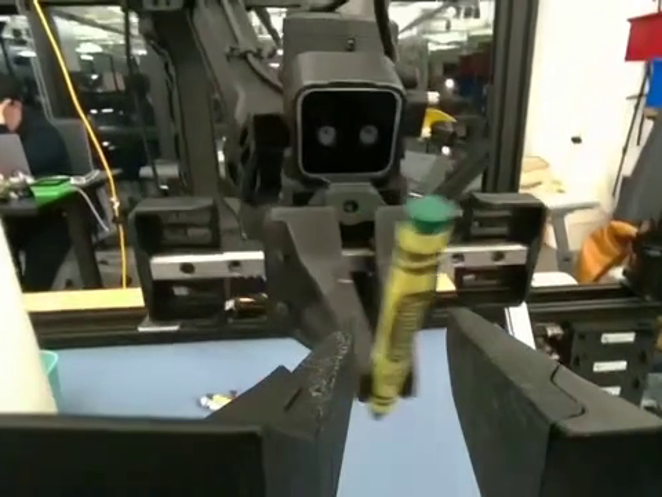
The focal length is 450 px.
Who's closer to the camera, the point at x=624, y=349 or the crayon seen at x=399, y=298? crayon seen at x=399, y=298
Now determine: the point at x=184, y=377 or the point at x=57, y=119, which is farther from the camera? point at x=57, y=119
Distance, the crayon seen at x=399, y=298 to the point at x=595, y=333 in mm? Leave out the unit. 573
Range to the point at x=595, y=333 in mm? Leave out the unit. 564
Need depth of the point at x=637, y=133 from the camera. [mm] Leave out the unit. 2549
Give me the depth of the point at x=544, y=100. [mm] Leave out the unit. 2711
how far the point at x=57, y=119 from the point at x=624, y=349
[mm] Leave out the unit. 2916
I'm wondering how far the point at x=163, y=385 is from the point at x=184, y=377. [mm] Leave out the unit. 22
